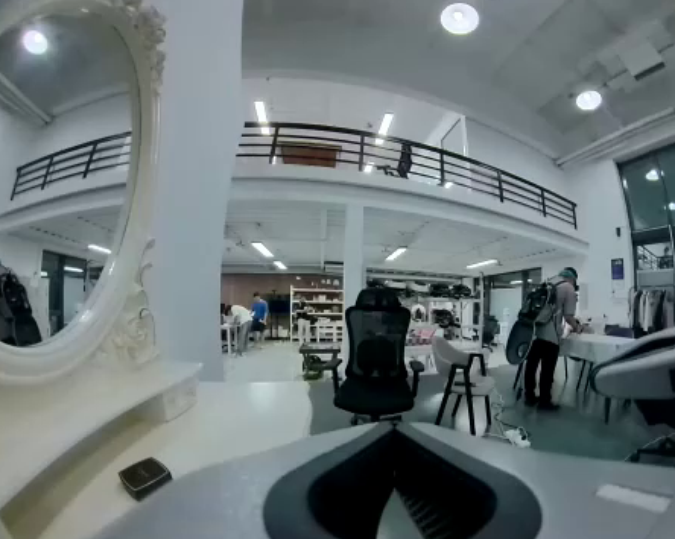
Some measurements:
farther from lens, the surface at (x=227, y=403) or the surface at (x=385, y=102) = The surface at (x=385, y=102).
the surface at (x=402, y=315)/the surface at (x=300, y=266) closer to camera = The surface at (x=402, y=315).
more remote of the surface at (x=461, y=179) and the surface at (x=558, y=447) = The surface at (x=461, y=179).
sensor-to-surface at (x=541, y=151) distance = 3.98 metres.
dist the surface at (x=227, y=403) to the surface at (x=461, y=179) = 4.32 metres.
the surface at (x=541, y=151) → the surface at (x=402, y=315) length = 5.93 metres.
